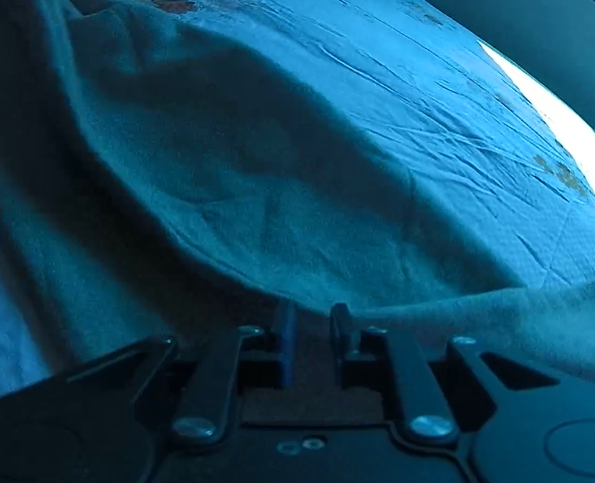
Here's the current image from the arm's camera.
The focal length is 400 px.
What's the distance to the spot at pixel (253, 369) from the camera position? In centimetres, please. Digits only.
8.9
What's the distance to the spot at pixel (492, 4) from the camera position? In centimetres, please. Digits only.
127.8
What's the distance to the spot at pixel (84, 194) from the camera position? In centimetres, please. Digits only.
18.7
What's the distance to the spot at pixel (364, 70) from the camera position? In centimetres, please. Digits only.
46.1
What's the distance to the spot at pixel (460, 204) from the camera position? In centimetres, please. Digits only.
34.6
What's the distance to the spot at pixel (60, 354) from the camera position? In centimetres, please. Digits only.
14.3
